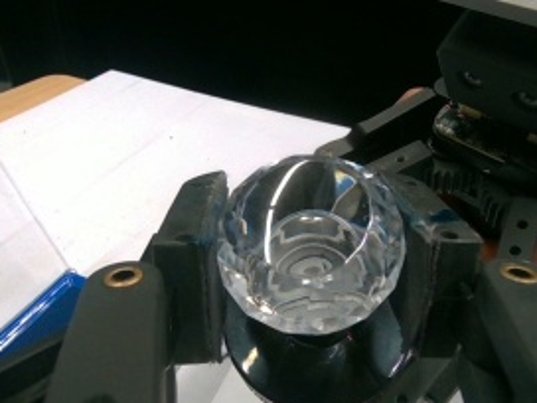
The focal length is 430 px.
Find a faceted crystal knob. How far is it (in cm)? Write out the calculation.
Pixel: (310, 249)
Opposite edges: (310, 157), (310, 334)
Apparent size = 334 - 157 = 177 px
Physical size ≈ 4.0 cm
Depth = focal length · physical size / apparent size = 430 · 4.0 / 177 = 9.7 cm
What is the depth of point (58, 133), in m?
0.431
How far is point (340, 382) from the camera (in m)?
0.103
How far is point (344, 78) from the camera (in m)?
0.742
